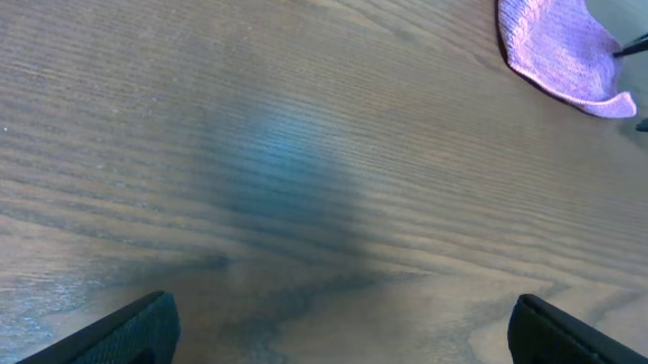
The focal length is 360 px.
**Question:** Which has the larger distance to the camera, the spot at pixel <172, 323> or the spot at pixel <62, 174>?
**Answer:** the spot at pixel <62, 174>

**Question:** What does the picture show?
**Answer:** A brown wood-grain surface with a purple cloth at the top right and dark gripper tips at the bottom edge.

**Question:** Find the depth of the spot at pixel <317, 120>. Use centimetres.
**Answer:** 22.2 centimetres

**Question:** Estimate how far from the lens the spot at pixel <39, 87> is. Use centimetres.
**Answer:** 17.4 centimetres

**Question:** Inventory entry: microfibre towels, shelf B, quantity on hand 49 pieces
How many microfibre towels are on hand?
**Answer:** There are 49 pieces on hand.

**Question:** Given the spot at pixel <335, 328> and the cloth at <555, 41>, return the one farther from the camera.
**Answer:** the cloth at <555, 41>

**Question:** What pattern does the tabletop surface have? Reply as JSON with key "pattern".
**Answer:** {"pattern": "wood grain"}

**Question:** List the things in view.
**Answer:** Purple cloth, wooden surface, dark gripper tips

